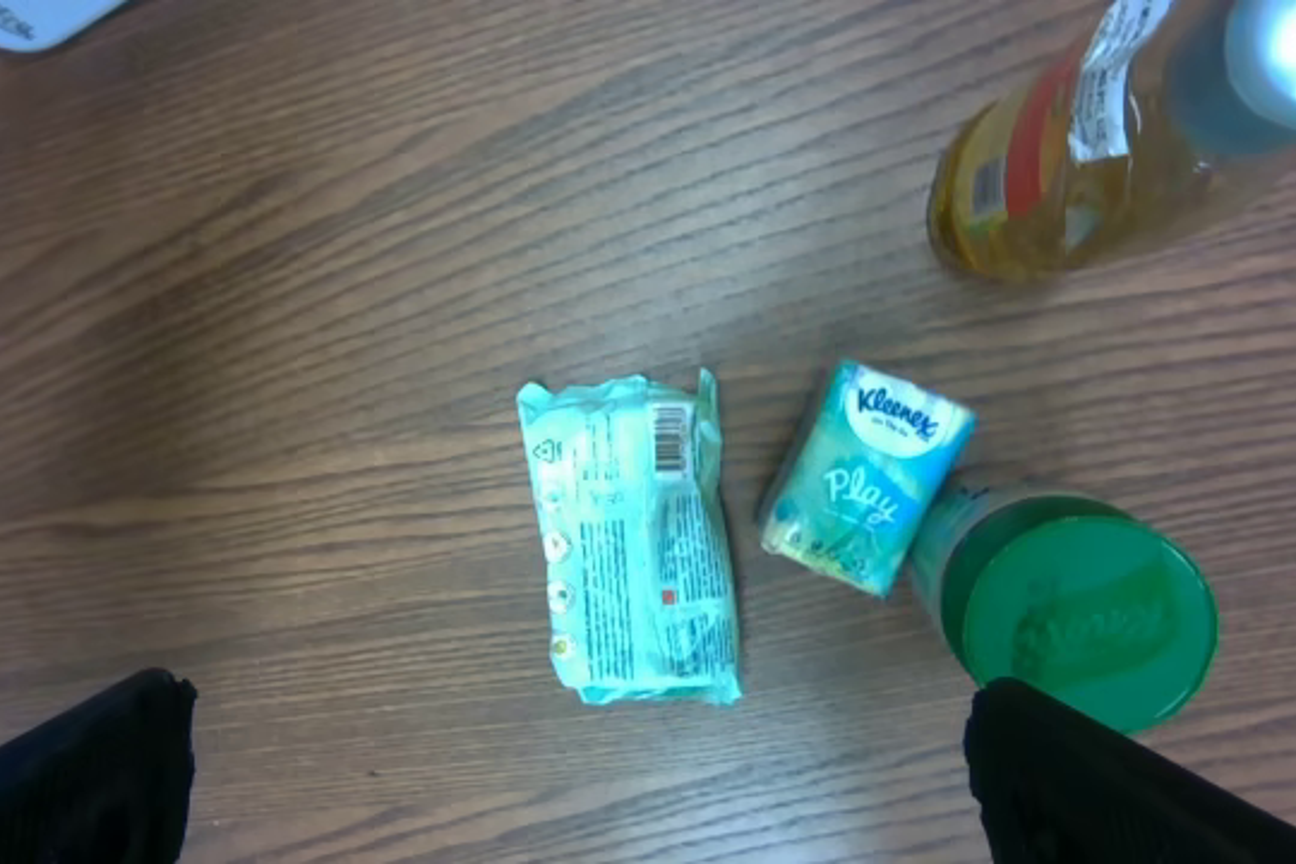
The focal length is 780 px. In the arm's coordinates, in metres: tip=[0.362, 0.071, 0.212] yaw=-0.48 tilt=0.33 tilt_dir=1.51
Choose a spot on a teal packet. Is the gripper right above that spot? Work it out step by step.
Teal packet: at (622, 435)
Where the gripper would land: (675, 457)
Offset right in the picture ≈ -0.020 m
Offset up in the picture ≈ 0.006 m
Picture right, in the arm's axes = (cos(yaw), sin(yaw)) = (cos(-0.48), sin(-0.48)) = (0.887, -0.462)
Picture up, in the arm's axes = (-sin(yaw), cos(yaw)) = (0.462, 0.887)
Move = offset right × picture right + offset up × picture up = -0.020 × (0.887, -0.462) + 0.006 × (0.462, 0.887) = (-0.015, 0.015) m
Goal = tip + move = (0.362, 0.071) + (-0.015, 0.015) = (0.347, 0.086) m
Distance to move = √((-0.015)² + 0.015²) = 0.021 m
Lined up (within 0.02 m)? 0.021 ≥ 0.02, so no
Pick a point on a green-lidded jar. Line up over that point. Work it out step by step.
Green-lidded jar: at (1066, 596)
Where the gripper would land: (675, 457)
Offset right in the picture ≈ 0.112 m
Offset up in the picture ≈ -0.026 m
Picture right, in the arm's axes = (cos(yaw), sin(yaw)) = (cos(-0.48), sin(-0.48)) = (0.887, -0.462)
Picture up, in the arm's axes = (-sin(yaw), cos(yaw)) = (0.462, 0.887)
Move = offset right × picture right + offset up × picture up = 0.112 × (0.887, -0.462) + (-0.026) × (0.462, 0.887) = (0.087, -0.075) m
Goal = tip + move = (0.362, 0.071) + (0.087, -0.075) = (0.449, -0.004) m
Distance to move = √(0.087² + (-0.075)²) = 0.115 m
Lined up before the move (within 0.02 m)? 0.115 ≥ 0.02, so no
